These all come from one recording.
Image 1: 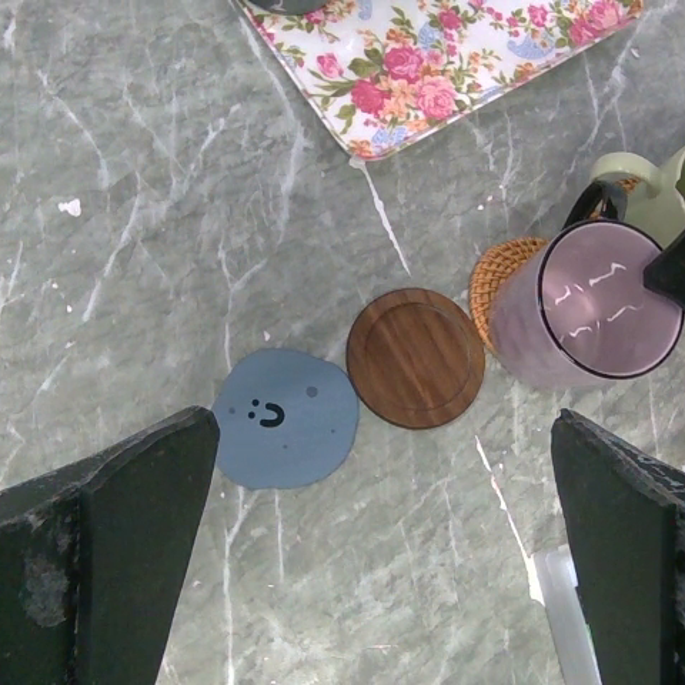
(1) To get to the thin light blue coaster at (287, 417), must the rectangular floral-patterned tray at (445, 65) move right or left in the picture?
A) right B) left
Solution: B
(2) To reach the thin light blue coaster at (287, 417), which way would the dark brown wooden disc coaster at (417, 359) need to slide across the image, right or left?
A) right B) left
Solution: B
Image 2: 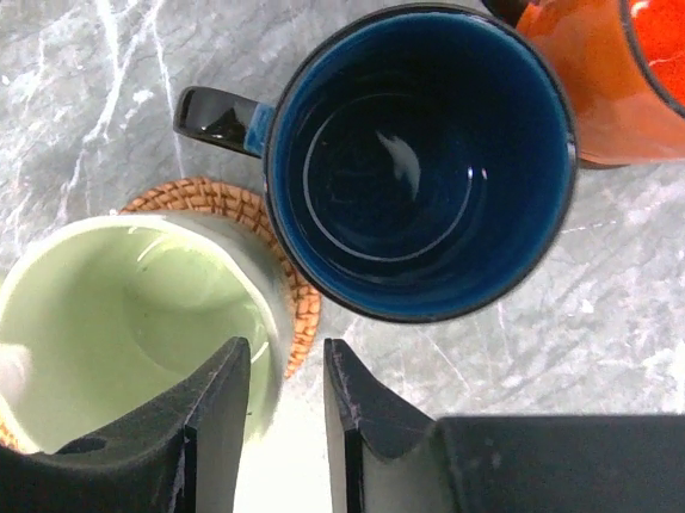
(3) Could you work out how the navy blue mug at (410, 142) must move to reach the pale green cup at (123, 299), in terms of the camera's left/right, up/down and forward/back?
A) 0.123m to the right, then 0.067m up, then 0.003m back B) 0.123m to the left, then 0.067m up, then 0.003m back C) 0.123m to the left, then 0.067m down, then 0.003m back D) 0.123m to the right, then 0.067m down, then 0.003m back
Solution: C
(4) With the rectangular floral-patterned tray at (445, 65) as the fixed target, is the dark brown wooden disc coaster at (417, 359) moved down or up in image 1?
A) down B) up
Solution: B
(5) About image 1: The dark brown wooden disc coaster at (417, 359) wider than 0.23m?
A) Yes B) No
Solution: B
